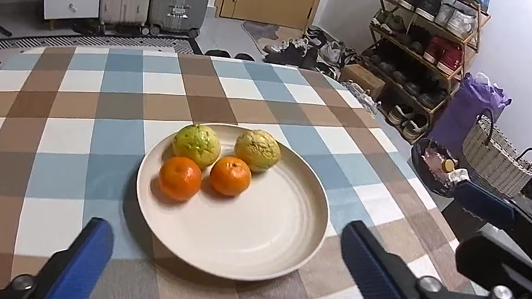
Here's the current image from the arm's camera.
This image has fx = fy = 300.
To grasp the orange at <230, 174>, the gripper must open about 4.0 centimetres.
